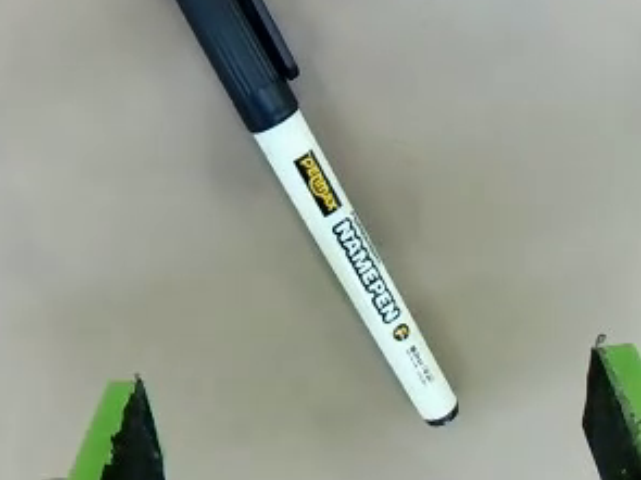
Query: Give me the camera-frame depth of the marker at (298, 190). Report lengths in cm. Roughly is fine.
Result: ~17 centimetres
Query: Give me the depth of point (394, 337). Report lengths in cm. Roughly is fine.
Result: ~18 centimetres
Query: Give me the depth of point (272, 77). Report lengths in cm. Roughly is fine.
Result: ~16 centimetres
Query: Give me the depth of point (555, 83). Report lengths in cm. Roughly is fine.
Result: ~17 centimetres
